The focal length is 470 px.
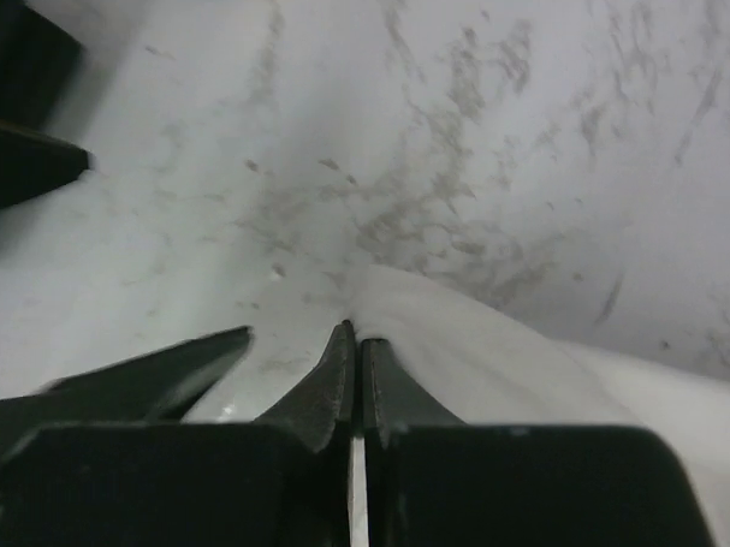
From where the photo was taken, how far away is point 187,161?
0.37 metres

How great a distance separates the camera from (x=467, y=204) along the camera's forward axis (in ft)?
1.20

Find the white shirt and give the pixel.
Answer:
(491, 344)

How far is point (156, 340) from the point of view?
369mm

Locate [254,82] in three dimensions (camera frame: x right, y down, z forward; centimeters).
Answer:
(-8.8, -15.3, 37.3)

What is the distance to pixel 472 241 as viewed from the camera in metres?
0.36

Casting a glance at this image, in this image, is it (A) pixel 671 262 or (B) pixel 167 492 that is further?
(A) pixel 671 262

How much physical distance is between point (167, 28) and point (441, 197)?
26.1 cm

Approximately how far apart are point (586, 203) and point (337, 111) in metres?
0.21

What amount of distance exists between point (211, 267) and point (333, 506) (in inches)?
13.17

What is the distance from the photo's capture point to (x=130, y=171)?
37.4 cm

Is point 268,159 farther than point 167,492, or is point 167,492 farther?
point 268,159

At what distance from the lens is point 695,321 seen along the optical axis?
355 mm

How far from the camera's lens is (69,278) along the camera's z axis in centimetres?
37.2

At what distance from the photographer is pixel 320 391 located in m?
0.09

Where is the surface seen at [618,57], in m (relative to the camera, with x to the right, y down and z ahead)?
(0.200, -0.170, 0.365)

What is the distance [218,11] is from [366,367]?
1.227ft
